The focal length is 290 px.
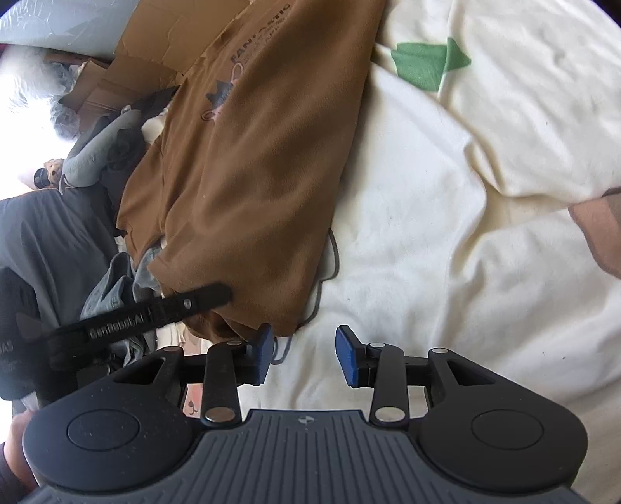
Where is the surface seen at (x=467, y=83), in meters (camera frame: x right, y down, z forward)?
(0.086, -0.102, 0.120)

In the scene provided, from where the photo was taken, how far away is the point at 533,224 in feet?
0.331

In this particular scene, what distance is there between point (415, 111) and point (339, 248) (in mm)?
101

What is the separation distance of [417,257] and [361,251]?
0.039m

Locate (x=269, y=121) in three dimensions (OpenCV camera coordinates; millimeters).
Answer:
(-30, -101, 182)

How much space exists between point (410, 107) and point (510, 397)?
157 millimetres

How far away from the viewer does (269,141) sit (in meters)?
0.180

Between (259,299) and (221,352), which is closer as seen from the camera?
(221,352)

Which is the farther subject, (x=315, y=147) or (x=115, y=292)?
(x=115, y=292)

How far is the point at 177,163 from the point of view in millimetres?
345

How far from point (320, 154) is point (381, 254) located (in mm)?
76

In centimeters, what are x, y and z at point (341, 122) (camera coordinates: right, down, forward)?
(1.9, -9.4, 17.2)

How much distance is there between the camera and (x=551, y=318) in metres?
0.091

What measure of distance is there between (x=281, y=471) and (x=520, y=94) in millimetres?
178

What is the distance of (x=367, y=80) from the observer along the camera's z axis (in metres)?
0.167

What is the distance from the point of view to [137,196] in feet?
1.616

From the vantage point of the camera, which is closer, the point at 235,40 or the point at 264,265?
the point at 264,265

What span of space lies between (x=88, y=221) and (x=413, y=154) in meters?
0.703

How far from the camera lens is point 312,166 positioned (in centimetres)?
18.0

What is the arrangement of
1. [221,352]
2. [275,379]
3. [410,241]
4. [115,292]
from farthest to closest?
[115,292] → [275,379] → [410,241] → [221,352]

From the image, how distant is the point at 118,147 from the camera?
1.569 ft

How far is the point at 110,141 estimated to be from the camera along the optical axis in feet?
1.575

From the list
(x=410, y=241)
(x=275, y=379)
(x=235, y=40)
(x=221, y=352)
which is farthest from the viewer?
(x=235, y=40)
